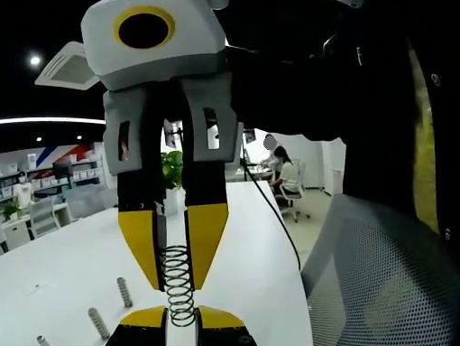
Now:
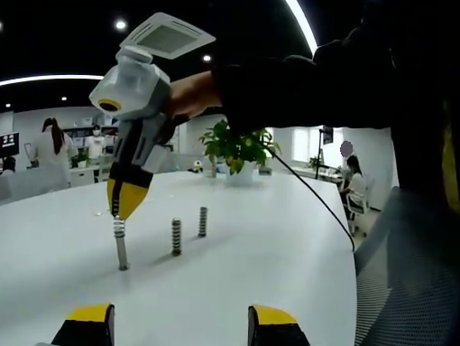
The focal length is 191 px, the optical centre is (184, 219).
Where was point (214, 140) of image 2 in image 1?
hidden
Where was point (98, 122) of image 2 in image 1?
[23, 167]
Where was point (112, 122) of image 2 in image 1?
[36, 165]
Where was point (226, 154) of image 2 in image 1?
hidden
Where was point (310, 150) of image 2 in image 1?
hidden
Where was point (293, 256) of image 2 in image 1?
[231, 305]
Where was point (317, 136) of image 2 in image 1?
hidden
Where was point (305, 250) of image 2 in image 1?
[243, 292]
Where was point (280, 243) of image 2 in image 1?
[213, 291]
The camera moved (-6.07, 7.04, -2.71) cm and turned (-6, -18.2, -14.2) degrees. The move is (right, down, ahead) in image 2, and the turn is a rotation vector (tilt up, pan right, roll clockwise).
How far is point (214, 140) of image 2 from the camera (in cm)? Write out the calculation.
Same point in image 1: hidden, so can't triangulate
Estimated depth ~ 87.8 cm
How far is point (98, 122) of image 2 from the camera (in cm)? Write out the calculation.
Same point in image 1: (23, 167)
Lens distortion: too large to triangulate
Estimated depth ~ 478.0 cm
